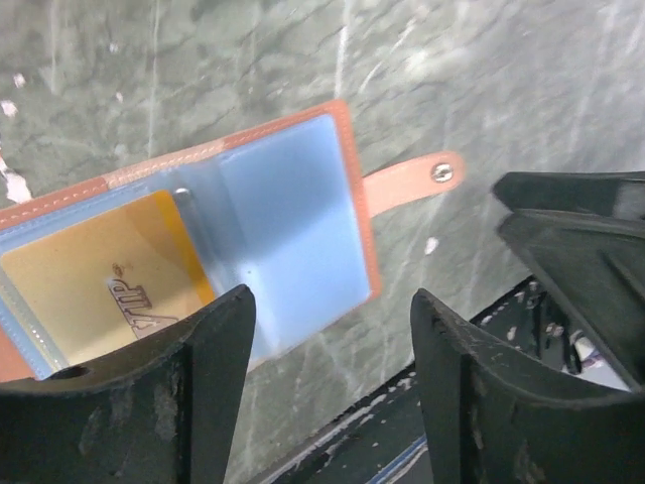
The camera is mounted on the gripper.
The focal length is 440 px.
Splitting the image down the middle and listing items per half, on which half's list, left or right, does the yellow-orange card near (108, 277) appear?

left

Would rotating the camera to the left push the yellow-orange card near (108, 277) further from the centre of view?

no

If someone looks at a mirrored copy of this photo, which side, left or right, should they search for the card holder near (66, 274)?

right

